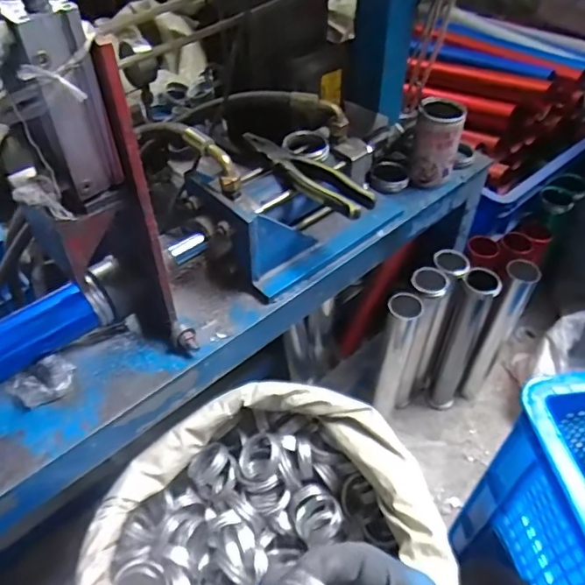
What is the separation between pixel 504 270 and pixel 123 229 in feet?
2.079

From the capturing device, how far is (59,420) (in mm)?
517

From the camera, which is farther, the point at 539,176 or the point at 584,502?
the point at 539,176

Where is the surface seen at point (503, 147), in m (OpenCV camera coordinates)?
(0.403, -0.277, 1.012)

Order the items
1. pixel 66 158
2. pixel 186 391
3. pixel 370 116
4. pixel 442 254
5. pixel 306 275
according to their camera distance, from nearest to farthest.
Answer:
pixel 66 158, pixel 186 391, pixel 306 275, pixel 370 116, pixel 442 254

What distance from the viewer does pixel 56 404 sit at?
20.93 inches

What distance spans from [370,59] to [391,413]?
652 mm

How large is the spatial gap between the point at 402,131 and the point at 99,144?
48.3cm

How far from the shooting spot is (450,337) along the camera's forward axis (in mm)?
955

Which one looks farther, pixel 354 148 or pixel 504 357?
pixel 504 357

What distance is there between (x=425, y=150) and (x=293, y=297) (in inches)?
11.68

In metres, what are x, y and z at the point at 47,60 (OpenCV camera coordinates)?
(-0.157, -0.149, 0.340)

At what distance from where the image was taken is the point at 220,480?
2.224 ft

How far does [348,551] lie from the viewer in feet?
1.114

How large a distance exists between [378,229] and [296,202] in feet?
0.438

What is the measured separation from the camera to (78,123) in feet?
1.258

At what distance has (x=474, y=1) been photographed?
1.528 meters

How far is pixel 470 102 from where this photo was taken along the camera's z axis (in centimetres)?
99.1

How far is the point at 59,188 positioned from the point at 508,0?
55.90 inches

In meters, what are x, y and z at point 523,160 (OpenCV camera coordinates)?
(0.467, -0.267, 1.071)

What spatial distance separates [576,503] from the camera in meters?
0.497

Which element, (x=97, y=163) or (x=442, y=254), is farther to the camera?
(x=442, y=254)

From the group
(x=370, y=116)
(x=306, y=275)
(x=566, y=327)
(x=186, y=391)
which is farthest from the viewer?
(x=566, y=327)
